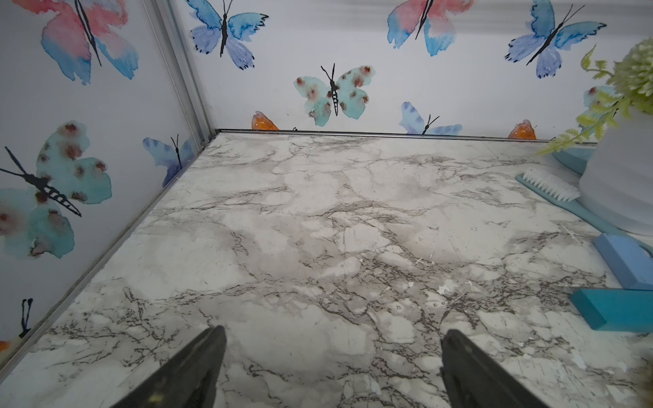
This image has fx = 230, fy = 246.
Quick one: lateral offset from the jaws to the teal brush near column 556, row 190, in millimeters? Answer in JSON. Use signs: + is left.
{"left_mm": -306}

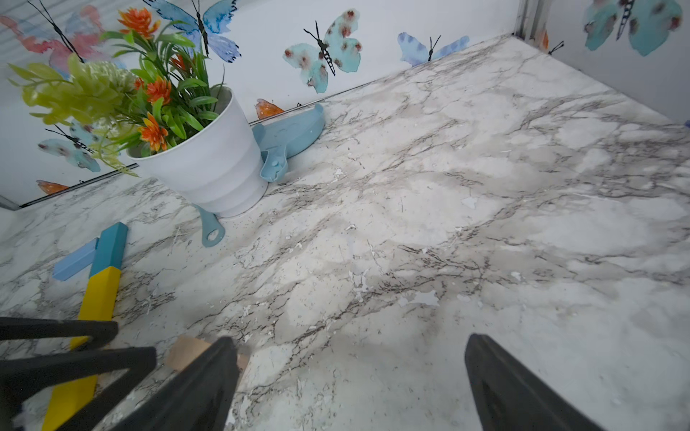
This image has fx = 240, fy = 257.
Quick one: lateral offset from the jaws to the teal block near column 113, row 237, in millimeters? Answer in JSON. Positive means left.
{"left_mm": 340}

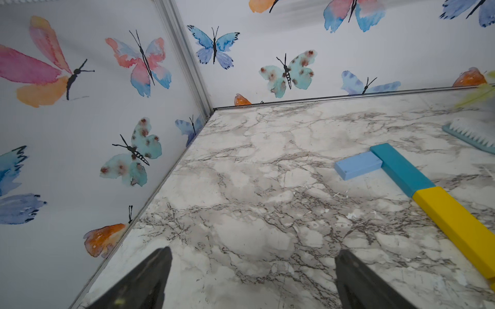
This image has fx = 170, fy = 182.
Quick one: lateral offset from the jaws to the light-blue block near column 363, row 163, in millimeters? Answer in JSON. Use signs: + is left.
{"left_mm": -177}

